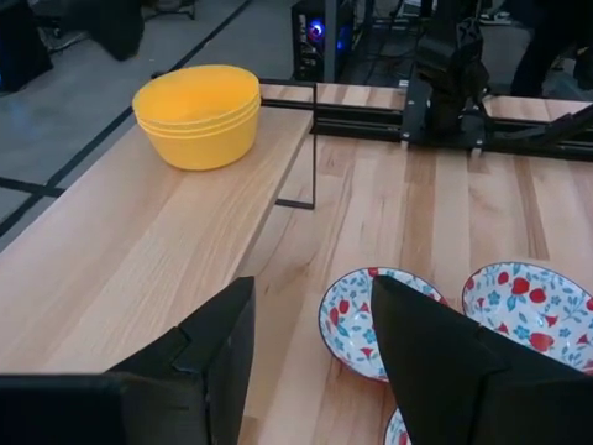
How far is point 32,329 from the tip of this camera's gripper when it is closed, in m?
0.242

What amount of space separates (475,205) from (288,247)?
0.258 m

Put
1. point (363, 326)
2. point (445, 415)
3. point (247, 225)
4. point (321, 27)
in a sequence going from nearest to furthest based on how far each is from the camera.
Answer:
point (445, 415), point (247, 225), point (363, 326), point (321, 27)

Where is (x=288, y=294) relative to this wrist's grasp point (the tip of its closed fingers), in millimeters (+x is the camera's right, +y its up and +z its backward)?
(-15, -62, -343)

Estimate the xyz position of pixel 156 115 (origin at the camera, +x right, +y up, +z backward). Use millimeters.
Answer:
(-134, 102, -376)

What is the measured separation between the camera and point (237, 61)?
3.034m

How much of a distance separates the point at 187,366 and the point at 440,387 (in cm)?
4.5

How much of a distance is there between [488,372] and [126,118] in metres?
2.747

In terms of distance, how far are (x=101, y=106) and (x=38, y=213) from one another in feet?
3.432

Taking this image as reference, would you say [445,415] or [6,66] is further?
[6,66]

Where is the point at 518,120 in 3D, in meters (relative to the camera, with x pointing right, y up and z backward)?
(0.355, 0.163, -0.653)

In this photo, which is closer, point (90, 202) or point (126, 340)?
point (126, 340)

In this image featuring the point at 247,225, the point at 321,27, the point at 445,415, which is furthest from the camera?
the point at 321,27

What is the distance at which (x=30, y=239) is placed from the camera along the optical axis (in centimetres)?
32.4

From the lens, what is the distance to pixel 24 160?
7.193 ft

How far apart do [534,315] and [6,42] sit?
3.539 metres

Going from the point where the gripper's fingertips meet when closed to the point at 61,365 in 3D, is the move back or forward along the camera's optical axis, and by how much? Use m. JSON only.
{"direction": "forward", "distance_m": 0.130}

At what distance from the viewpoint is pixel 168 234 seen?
1.051 ft

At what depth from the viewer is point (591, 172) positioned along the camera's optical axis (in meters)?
0.584

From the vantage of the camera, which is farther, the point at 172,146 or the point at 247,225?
the point at 172,146

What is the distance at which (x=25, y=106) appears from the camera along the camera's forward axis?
267.4cm

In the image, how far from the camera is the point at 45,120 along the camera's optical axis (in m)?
2.517

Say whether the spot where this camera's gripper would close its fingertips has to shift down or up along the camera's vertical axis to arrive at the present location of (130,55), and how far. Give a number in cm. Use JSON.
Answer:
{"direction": "up", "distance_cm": 15.8}

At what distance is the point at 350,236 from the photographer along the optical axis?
51.3 centimetres

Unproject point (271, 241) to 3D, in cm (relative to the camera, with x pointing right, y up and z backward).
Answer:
(-3.3, -2.5, -51.4)

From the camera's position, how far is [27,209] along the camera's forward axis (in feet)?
6.157

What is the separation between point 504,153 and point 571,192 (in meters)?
0.109
